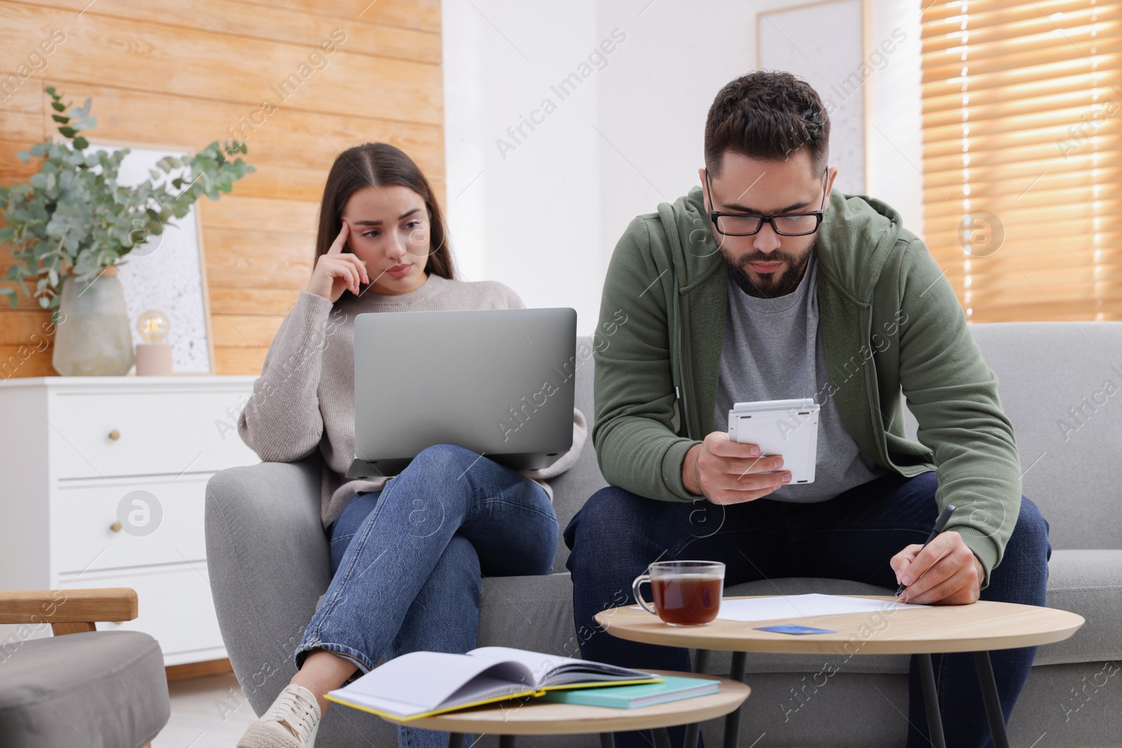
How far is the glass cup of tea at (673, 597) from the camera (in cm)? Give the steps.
Endpoints: (632, 588), (722, 588)
Real size ≈ 12.0 cm
Apparent size = 722 − 632 = 90 px
Focal length ≈ 2660 px
Distance = focal length × real size ÷ apparent size = 2660 × 12.0 ÷ 90 = 354.7 cm
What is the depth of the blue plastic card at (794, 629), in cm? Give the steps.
Endpoints: (753, 629), (829, 629)
Real size ≈ 9.9 cm
Apparent size = 829 − 753 = 76 px
Distance = focal length × real size ÷ apparent size = 2660 × 9.9 ÷ 76 = 346.5 cm
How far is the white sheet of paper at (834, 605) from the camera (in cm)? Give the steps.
Endpoints: (721, 619), (924, 605)
Real size ≈ 27.9 cm
Apparent size = √((924 − 721)² + (619 − 605)²) = 203 px
Distance = focal length × real size ÷ apparent size = 2660 × 27.9 ÷ 203 = 365.6 cm
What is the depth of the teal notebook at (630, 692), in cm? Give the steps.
Endpoints: (554, 702), (717, 681)
Real size ≈ 20.5 cm
Apparent size = √((717 − 554)² + (702 − 681)²) = 164 px
Distance = focal length × real size ÷ apparent size = 2660 × 20.5 ÷ 164 = 332.5 cm
